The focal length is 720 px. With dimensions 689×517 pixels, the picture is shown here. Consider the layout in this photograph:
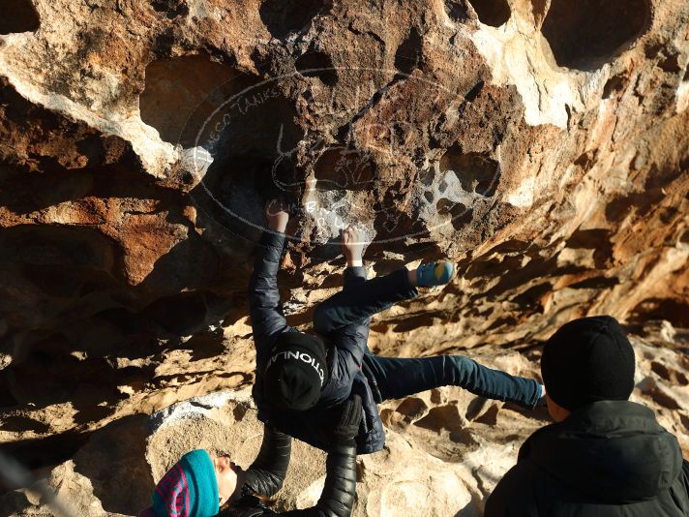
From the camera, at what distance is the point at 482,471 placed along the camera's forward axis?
287 cm

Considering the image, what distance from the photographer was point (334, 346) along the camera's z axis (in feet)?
7.79

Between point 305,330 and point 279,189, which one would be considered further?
point 305,330

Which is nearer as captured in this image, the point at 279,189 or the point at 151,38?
the point at 151,38

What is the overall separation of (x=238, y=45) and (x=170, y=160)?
1.29 feet

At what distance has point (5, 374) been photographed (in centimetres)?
280

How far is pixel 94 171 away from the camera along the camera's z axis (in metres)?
2.16

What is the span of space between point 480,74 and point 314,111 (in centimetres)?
57

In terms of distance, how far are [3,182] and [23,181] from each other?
2.3 inches

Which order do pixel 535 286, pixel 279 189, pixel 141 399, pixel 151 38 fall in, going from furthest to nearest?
pixel 535 286 > pixel 141 399 > pixel 279 189 > pixel 151 38

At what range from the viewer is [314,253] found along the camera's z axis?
99.2 inches

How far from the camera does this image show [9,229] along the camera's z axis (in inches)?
88.9

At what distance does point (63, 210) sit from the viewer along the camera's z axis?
2.18m

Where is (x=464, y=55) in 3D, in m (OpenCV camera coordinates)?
(0.39, -0.65, 2.33)

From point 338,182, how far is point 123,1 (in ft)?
2.81

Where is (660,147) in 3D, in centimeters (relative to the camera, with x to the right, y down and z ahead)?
(143, -50, 326)

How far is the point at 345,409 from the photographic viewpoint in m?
2.27

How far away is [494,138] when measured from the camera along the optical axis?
8.04 feet

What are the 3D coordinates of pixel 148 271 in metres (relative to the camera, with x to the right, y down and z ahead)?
(-0.64, 0.04, 2.38)

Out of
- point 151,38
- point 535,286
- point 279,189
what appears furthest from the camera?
point 535,286

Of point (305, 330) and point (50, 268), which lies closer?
point (50, 268)

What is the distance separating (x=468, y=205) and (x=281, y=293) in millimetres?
758

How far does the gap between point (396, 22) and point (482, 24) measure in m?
0.34
